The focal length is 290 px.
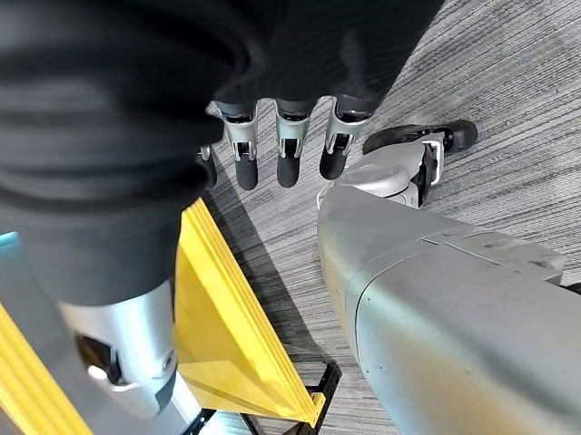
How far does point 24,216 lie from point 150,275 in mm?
25

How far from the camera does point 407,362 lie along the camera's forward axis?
0.129 m

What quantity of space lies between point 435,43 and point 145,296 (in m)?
0.597

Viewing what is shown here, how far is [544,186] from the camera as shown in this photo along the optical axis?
47.3 cm

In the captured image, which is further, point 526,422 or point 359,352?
point 359,352

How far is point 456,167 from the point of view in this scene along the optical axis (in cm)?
52.3

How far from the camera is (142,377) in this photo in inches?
3.01

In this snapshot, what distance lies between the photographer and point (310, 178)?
0.663 metres

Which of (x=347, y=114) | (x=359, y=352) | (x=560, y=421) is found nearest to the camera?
(x=560, y=421)

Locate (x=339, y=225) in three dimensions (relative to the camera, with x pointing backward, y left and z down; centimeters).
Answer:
(-21.2, -4.7, -0.4)

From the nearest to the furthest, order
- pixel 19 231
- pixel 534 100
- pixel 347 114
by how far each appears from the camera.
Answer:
pixel 19 231
pixel 347 114
pixel 534 100

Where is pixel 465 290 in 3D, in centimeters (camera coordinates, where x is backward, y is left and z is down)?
(-12.3, -8.1, 2.6)

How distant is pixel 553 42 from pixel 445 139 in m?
0.190

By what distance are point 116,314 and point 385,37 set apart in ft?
0.291

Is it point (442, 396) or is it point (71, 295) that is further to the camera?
point (442, 396)

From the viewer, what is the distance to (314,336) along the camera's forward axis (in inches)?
32.69

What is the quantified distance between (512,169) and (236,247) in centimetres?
65.8

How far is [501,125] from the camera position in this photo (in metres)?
0.472

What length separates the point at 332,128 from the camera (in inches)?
5.43

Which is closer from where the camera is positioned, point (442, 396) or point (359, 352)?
point (442, 396)

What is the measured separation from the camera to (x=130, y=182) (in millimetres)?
50

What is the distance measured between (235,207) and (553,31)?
69.3cm

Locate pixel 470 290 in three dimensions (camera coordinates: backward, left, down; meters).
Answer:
(-0.122, -0.083, 0.025)
